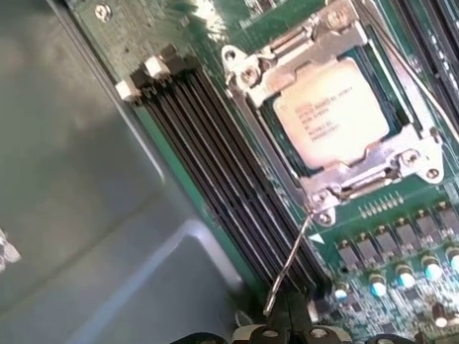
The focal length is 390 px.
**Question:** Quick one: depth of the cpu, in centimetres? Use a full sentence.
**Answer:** Measured from the camera, the cpu is 17.7 centimeters away.

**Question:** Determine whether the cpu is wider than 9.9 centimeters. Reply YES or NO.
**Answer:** NO

